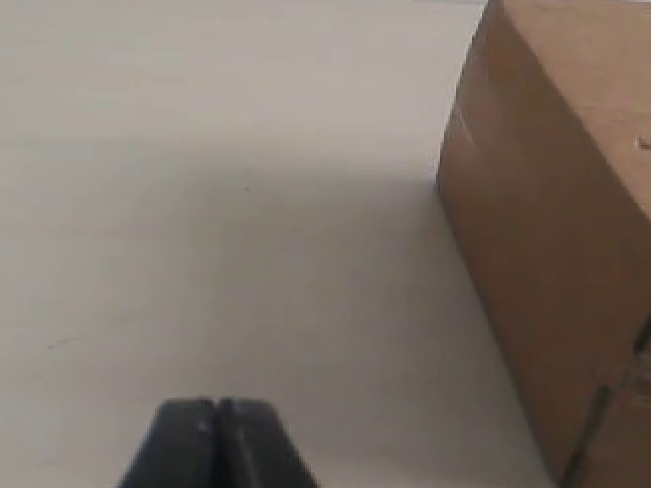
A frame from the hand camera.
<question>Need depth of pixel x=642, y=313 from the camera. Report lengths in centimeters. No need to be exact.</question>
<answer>Approx. 31 cm.</answer>
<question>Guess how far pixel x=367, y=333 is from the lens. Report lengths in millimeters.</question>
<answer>Approx. 405 mm.</answer>
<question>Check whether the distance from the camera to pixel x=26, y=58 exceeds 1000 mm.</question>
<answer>No.</answer>
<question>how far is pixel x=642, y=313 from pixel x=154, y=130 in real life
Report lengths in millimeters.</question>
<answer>Approx. 280 mm.</answer>
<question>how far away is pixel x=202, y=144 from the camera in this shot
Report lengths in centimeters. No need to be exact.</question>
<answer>Approx. 50 cm.</answer>
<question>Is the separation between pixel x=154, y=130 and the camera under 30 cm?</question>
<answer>No.</answer>
